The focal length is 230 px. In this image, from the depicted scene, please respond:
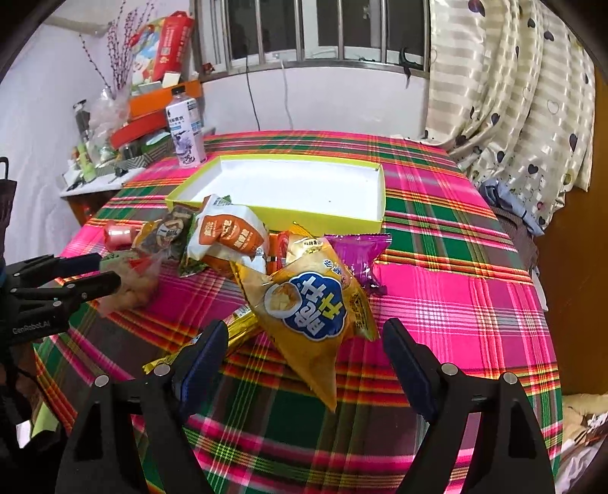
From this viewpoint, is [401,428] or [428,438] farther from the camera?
[401,428]

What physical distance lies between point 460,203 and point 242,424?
398 mm

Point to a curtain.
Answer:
(512, 95)

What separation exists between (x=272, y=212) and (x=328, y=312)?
155 mm

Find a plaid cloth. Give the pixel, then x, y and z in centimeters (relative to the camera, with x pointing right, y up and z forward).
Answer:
[436, 304], at (12.1, -4.2, 18.5)

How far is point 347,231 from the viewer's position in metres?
0.235

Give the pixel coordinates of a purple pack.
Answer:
(357, 250)

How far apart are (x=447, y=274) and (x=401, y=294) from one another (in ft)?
0.209

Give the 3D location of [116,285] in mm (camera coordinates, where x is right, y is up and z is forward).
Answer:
(-155, -23, 147)

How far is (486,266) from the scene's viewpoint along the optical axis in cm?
21.1

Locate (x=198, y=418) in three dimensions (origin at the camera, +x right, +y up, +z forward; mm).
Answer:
(-75, -115, 125)

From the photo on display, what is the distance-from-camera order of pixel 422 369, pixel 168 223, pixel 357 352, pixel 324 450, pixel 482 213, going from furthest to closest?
pixel 482 213
pixel 168 223
pixel 357 352
pixel 324 450
pixel 422 369

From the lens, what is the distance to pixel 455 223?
0.880 feet

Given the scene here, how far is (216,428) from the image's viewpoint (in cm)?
12.2

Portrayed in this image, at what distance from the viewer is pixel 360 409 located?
130 millimetres

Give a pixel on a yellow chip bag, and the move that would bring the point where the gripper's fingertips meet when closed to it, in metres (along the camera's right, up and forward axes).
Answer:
(307, 304), offset (0.001, 0.013, -0.010)

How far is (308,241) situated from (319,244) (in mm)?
12

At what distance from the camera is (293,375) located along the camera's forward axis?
0.497 feet

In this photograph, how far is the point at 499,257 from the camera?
220mm

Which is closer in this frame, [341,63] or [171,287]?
[171,287]

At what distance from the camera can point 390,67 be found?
525 mm

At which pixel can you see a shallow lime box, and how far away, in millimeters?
(281, 214), 242 millimeters
